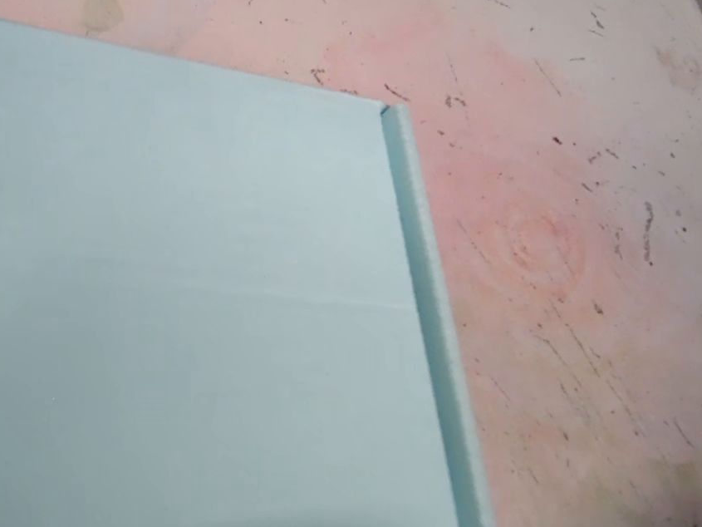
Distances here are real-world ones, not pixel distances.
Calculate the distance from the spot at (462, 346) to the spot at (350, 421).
Around 8 cm.

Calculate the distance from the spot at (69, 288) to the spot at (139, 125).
Around 4 cm.

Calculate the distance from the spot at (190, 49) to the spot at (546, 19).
Around 17 cm.

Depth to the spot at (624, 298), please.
Roughly 24 cm.

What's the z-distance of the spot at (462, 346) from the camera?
Maybe 19 cm.

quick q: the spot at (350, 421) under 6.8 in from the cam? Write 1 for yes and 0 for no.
1

